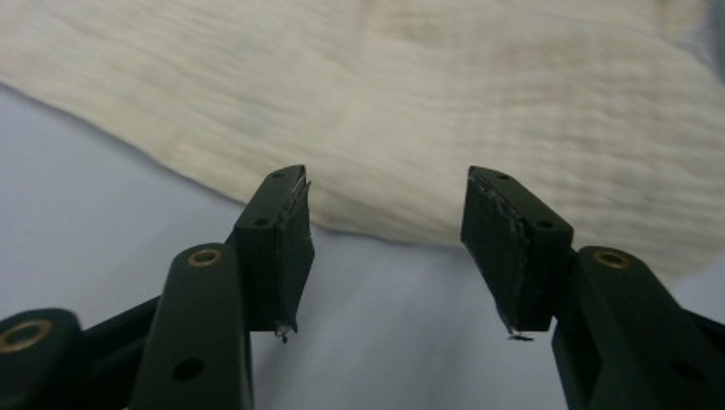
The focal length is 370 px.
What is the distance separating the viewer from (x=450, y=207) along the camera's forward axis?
5.77 inches

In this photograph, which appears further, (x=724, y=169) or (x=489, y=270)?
(x=724, y=169)

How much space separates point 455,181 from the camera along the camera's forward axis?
0.15 m

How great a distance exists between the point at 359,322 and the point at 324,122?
8.0 centimetres

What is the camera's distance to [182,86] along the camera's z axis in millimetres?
151

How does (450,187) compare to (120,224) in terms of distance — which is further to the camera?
(450,187)

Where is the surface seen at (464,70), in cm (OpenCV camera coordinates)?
(4.7, -6.3, 17.3)

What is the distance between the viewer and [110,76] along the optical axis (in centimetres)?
14.8

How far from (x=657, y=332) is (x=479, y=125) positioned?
122 millimetres

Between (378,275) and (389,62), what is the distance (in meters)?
0.10

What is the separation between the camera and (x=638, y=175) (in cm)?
16.1

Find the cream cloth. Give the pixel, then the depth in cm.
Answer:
[479, 94], 16.9 cm

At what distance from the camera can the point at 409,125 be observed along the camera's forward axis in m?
0.16

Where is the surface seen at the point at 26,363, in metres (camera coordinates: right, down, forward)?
(-0.047, 0.022, 0.052)

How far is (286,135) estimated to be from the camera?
0.489ft

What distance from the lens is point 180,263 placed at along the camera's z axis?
0.07 m

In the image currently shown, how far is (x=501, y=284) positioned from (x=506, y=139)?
9.8cm

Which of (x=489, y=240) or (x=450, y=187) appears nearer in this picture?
(x=489, y=240)
